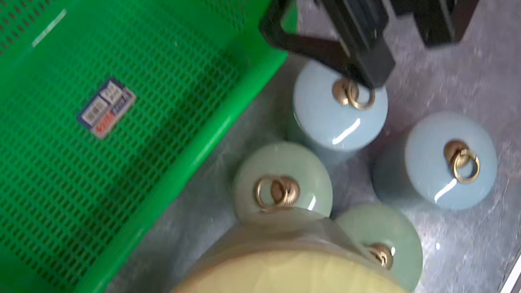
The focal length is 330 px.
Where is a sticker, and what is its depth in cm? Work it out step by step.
Pixel: (110, 104)
Opposite edges: (89, 129), (124, 86)
Apparent size = √((124 − 89)² + (129 − 86)²) = 55 px
Real size ≈ 5.5 cm
Depth = focal length × real size / apparent size = 330 × 5.5 / 55 = 33.0 cm
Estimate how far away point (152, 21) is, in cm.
35.2
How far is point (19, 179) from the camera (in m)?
0.319
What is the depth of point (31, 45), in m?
0.335
